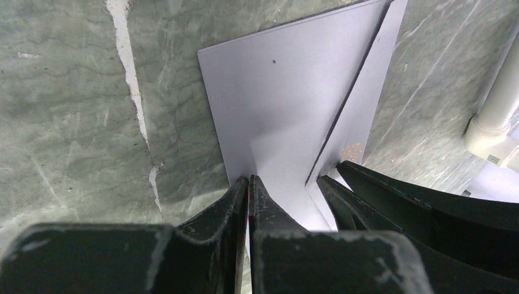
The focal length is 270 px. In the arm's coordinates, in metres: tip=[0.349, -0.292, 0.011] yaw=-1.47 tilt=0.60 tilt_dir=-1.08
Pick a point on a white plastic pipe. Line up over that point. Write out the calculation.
White plastic pipe: at (489, 143)
Where the gripper would land: (245, 177)
Error right in the image ≈ 0.285 m
Error up in the image ≈ -0.066 m, after correcting for the viewing angle (in raw pixels, the point is above the landing spot)
Image right, in the arm's axes = (cos(yaw), sin(yaw)) = (cos(-1.47), sin(-1.47)) = (0.101, -0.995)
Image up, in the arm's axes = (-sin(yaw), cos(yaw)) = (0.995, 0.101)
Move = error right · image right + error up · image up = 0.285 · (0.101, -0.995) + (-0.066) · (0.995, 0.101) = (-0.037, -0.290) m
New position = tip + move = (0.349, -0.292) + (-0.037, -0.290) = (0.312, -0.582) m
Length of the move = √((-0.037)² + (-0.290)²) = 0.292 m
Lined up to begin with (within 0.02 m)? 0.292 ≥ 0.02, so no
